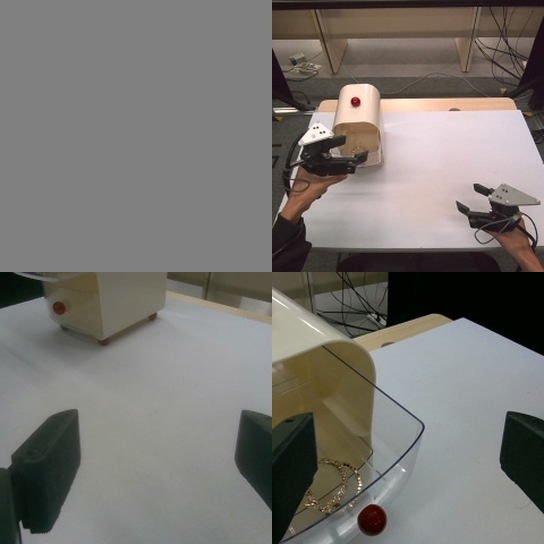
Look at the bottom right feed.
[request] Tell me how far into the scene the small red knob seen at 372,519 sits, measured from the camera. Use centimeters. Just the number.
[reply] 14
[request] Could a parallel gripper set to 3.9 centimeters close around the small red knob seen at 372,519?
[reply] yep
